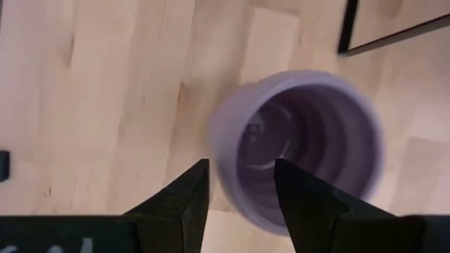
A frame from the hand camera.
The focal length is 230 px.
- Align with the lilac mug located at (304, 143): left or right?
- Right.
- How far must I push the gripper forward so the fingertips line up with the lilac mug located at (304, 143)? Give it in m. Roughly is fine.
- 0.07 m.
